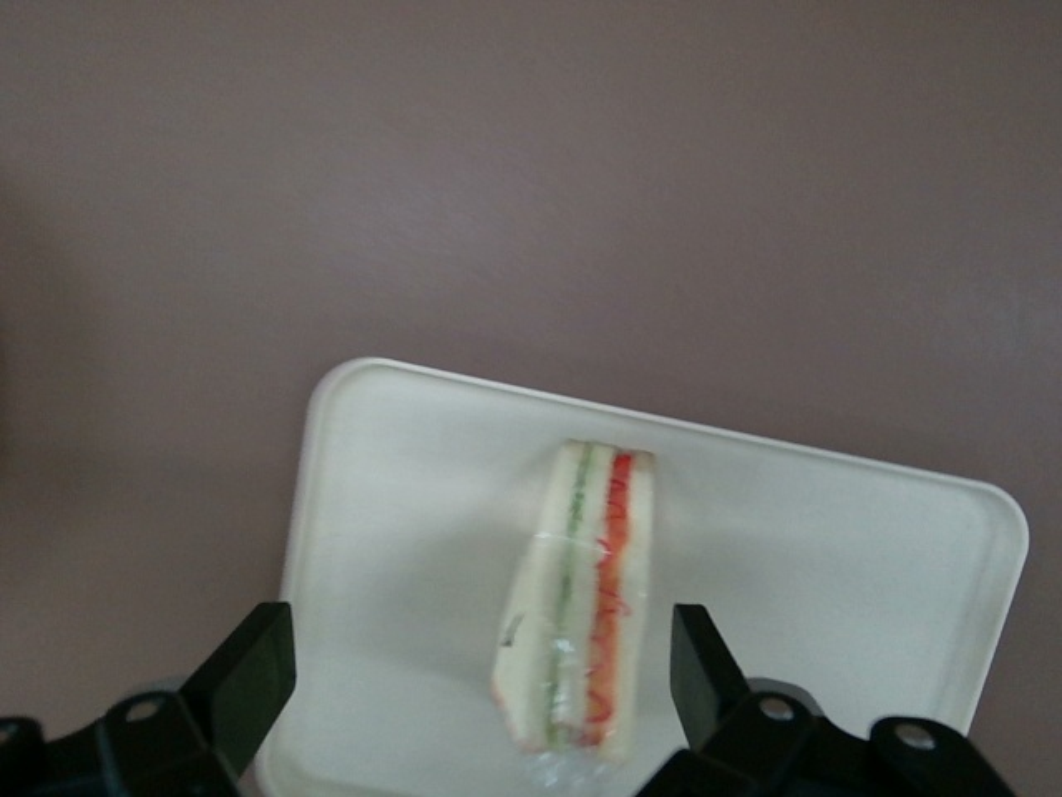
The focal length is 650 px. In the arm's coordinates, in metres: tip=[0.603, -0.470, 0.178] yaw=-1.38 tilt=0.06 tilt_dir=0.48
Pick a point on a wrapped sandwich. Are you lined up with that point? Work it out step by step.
Wrapped sandwich: pixel (581, 606)
Where the gripper would land: (516, 469)
Error right in the image ≈ 0.031 m
Error up in the image ≈ -0.047 m
Image right, in the arm's axes = (cos(yaw), sin(yaw)) = (cos(-1.38), sin(-1.38)) = (0.190, -0.982)
Image up, in the arm's axes = (-sin(yaw), cos(yaw)) = (0.982, 0.190)
Move = error right × image right + error up × image up = 0.031 × (0.190, -0.982) + (-0.047) × (0.982, 0.190) = (-0.040, -0.039) m
Goal = tip + move = (0.603, -0.470) + (-0.040, -0.039) = (0.563, -0.509) m
Length of the move = √((-0.040)² + (-0.039)²) = 0.056 m
Lined up (within 0.02 m)? 0.056 ≥ 0.02, so no
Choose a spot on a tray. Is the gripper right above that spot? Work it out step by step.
Tray: pixel (797, 532)
Where the gripper would land: (516, 469)
Error right in the image ≈ 0.150 m
Error up in the image ≈ -0.035 m
Image right, in the arm's axes = (cos(yaw), sin(yaw)) = (cos(-1.38), sin(-1.38)) = (0.190, -0.982)
Image up, in the arm's axes = (-sin(yaw), cos(yaw)) = (0.982, 0.190)
Move = error right × image right + error up × image up = 0.150 × (0.190, -0.982) + (-0.035) × (0.982, 0.190) = (-0.006, -0.154) m
Goal = tip + move = (0.603, -0.470) + (-0.006, -0.154) = (0.597, -0.624) m
Length of the move = √((-0.006)² + (-0.154)²) = 0.154 m
Lined up (within 0.02 m)? 0.154 ≥ 0.02, so no
